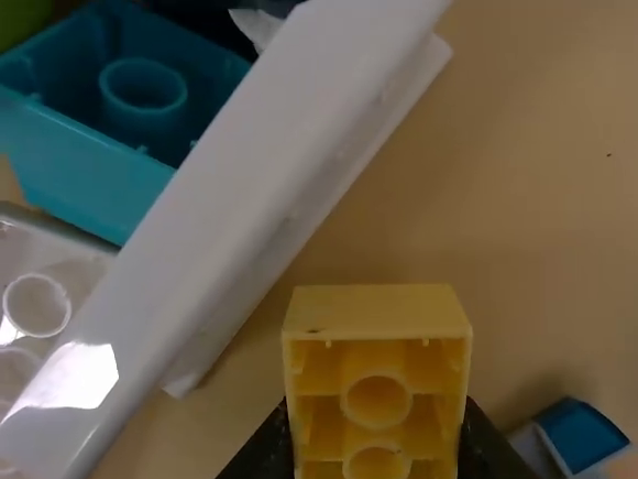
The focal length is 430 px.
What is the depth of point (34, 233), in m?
0.084
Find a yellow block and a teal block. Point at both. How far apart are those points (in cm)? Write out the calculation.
Yellow block: at (377, 315), depth ≈ 8.1 cm
Teal block: at (99, 164), depth ≈ 7.3 cm
Difference across the image ≈ 5.5 cm
Depth difference = 8.1 - 7.3 = 0.8 cm
Straight-line distance = sqrt(difference across the image^2 + depth difference^2) = sqrt(5.5^2 + 0.8^2) = 5.6 cm
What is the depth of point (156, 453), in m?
0.106
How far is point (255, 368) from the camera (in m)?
0.104
